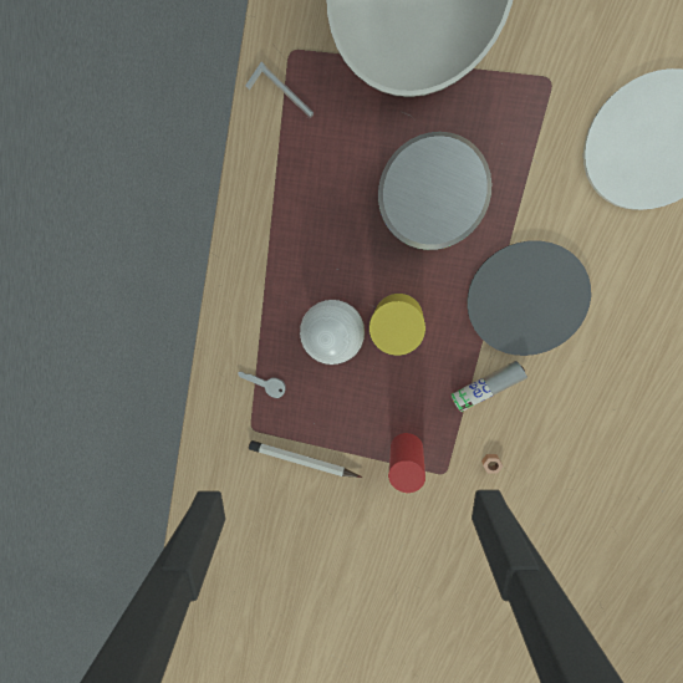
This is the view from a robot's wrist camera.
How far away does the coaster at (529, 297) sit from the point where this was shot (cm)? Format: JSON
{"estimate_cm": 32.8}

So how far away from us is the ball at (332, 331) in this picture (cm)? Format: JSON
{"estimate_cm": 31.0}

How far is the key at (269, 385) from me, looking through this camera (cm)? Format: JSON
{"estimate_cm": 39.0}

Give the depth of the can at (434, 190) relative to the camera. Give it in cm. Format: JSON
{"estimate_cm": 29.1}

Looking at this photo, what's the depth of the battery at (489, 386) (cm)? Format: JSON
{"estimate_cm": 33.8}

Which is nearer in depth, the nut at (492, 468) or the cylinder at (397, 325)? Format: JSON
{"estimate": "cylinder"}

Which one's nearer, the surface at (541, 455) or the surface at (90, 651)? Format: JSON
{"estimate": "surface at (541, 455)"}

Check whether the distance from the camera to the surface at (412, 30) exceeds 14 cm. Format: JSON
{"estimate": true}

